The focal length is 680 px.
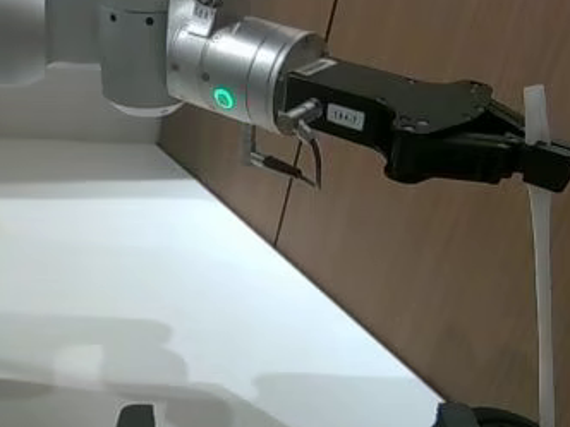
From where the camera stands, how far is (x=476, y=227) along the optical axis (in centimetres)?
56.8

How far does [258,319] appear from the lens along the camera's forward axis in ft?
2.13

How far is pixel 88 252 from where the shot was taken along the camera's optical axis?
69.4 centimetres

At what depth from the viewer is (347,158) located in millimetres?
707

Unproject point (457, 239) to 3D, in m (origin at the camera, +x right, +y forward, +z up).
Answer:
(0.147, 0.586, -0.023)

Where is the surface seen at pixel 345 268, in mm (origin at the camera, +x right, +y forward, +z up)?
(63, 711, -59)

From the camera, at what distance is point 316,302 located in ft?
2.33

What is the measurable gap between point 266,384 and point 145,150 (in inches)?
22.96

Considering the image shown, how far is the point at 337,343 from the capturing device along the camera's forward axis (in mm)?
641

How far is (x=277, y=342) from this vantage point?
0.62m

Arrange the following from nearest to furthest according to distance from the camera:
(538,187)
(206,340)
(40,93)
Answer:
1. (538,187)
2. (206,340)
3. (40,93)

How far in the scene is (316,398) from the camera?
0.55 metres

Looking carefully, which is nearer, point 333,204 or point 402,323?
point 402,323

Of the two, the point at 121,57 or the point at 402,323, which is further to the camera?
the point at 402,323

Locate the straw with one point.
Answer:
(541, 276)

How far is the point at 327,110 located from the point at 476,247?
0.891 ft

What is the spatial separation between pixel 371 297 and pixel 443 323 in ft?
0.32

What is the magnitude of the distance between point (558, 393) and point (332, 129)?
0.30 metres
